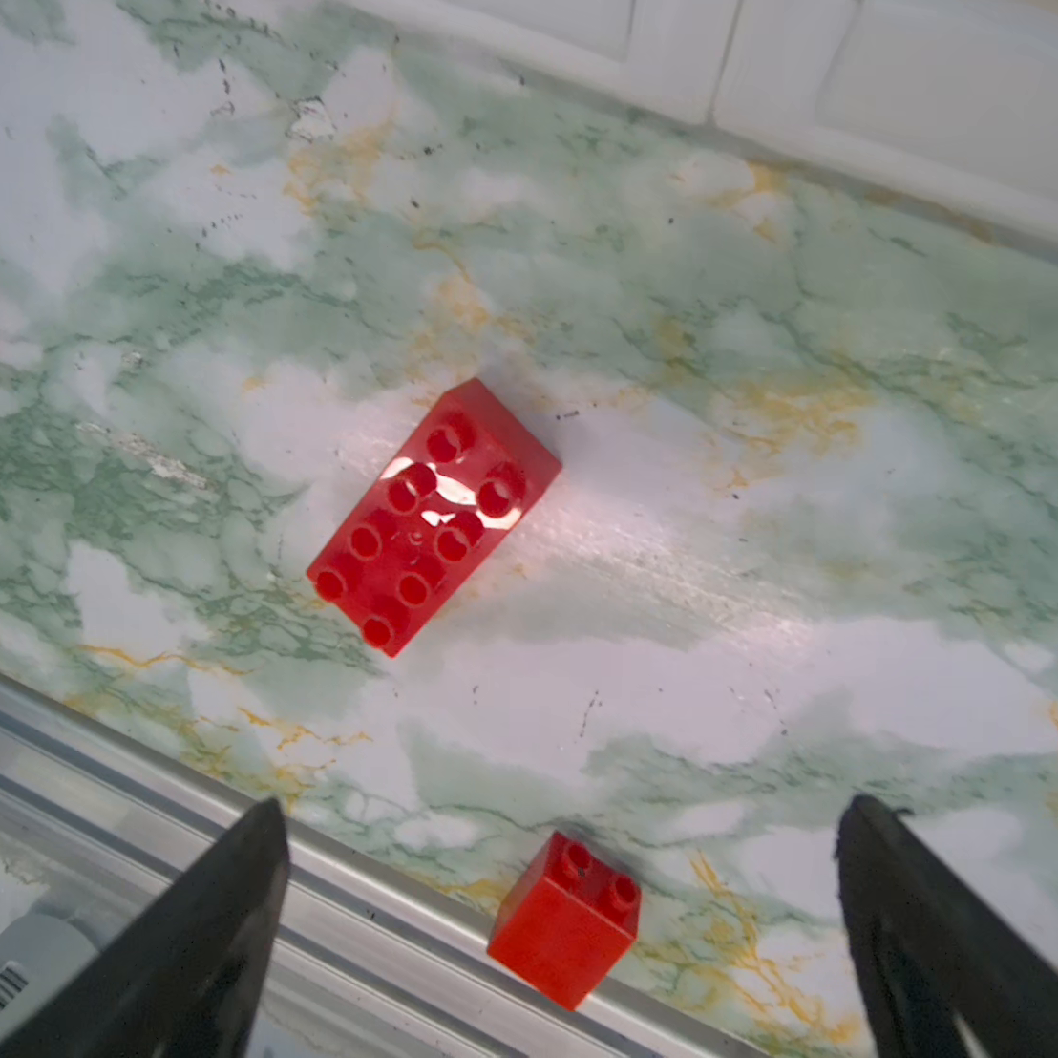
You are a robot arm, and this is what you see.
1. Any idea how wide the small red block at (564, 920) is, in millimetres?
35 mm.
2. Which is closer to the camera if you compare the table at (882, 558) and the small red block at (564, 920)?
The table.
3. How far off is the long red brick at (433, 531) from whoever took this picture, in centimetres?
15.6 cm.
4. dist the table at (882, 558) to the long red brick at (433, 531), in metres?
0.107 m.
